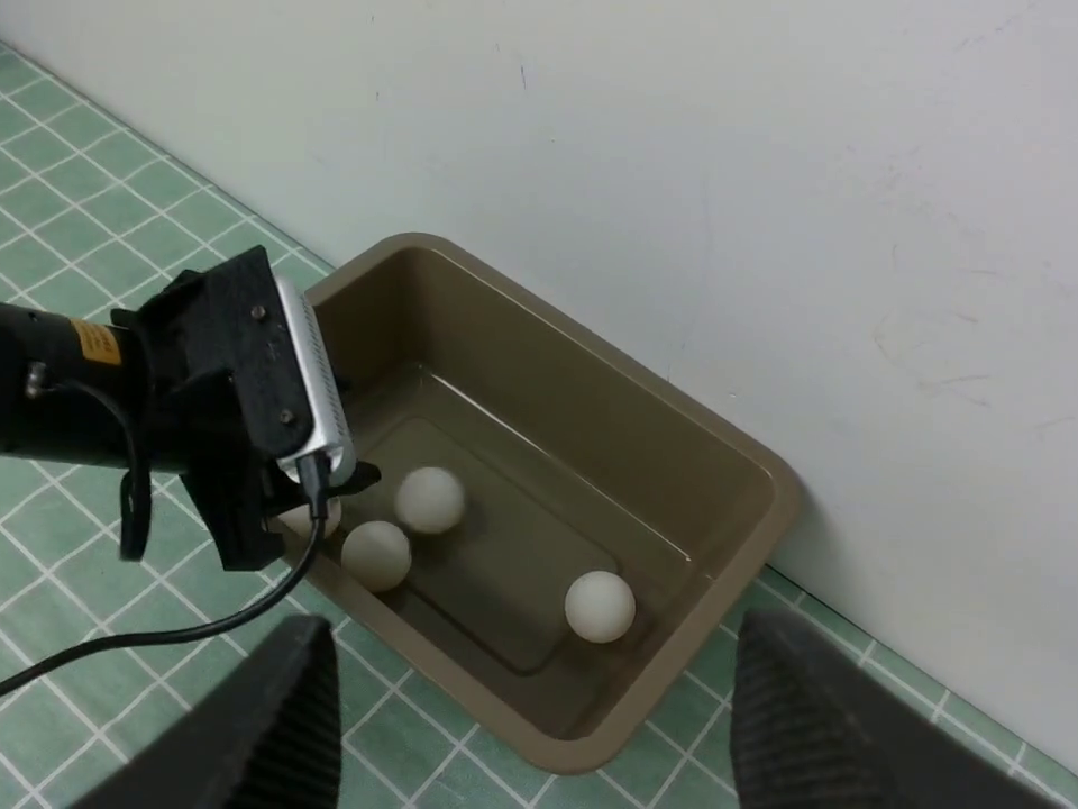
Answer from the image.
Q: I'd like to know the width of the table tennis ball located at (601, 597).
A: 39 mm
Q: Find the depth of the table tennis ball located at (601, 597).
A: 566 mm
